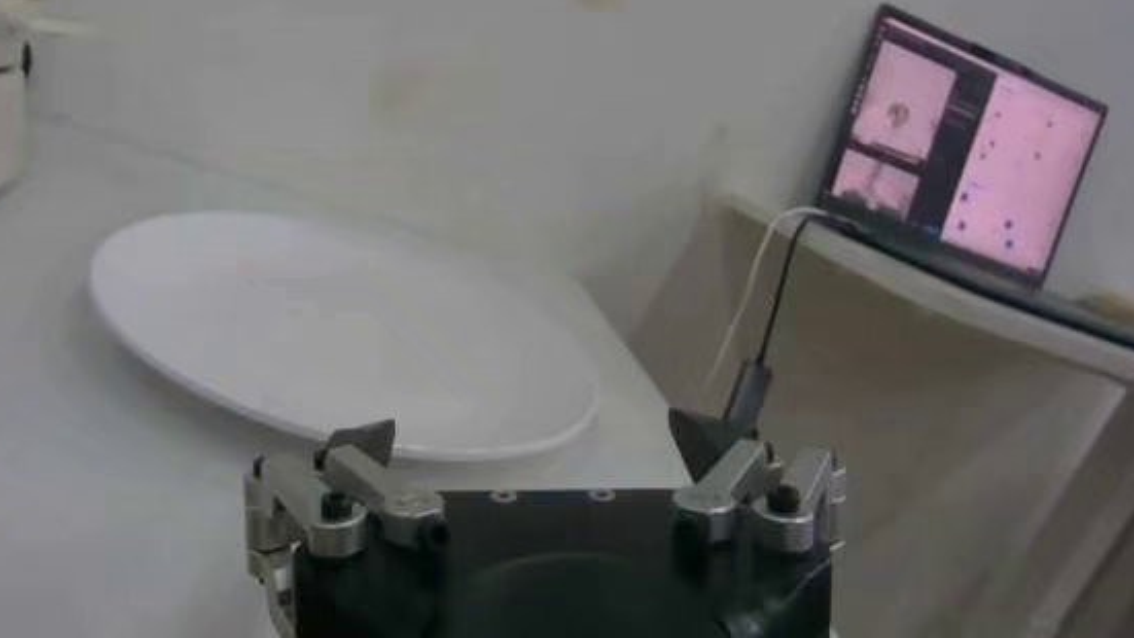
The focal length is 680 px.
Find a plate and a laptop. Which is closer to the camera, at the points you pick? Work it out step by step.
Plate: pixel (328, 324), depth ≈ 45.3 cm
Laptop: pixel (968, 136), depth ≈ 82.9 cm
Comparison: 45.3 < 82.9
Closer to the camera: plate
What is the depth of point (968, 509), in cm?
97.1
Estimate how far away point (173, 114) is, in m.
0.690
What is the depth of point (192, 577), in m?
0.233
